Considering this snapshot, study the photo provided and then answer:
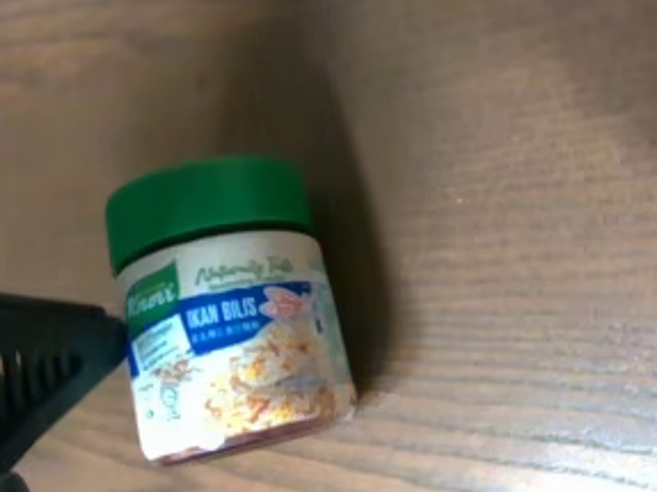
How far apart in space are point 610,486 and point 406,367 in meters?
0.072

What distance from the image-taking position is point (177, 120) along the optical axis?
12.32 inches

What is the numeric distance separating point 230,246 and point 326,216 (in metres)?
0.058

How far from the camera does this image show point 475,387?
22.4cm

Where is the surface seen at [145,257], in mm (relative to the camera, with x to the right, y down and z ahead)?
(-52, 3, 219)

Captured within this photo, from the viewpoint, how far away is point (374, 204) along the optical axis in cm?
25.1

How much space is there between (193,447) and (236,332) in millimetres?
34

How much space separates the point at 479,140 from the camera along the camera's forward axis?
0.229 metres

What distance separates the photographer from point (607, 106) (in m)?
0.205

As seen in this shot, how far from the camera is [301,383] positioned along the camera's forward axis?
211 mm

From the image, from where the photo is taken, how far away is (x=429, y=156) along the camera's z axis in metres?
0.239

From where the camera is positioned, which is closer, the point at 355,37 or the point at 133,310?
the point at 133,310

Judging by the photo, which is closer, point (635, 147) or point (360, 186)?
point (635, 147)

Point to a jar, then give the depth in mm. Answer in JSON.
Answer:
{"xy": [250, 390], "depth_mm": 206}

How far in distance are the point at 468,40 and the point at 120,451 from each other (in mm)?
221

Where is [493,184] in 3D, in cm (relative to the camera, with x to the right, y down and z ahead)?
(5.1, -1.9, 22.5)

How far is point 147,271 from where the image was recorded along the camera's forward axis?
0.713 ft

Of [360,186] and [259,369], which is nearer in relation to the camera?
[259,369]
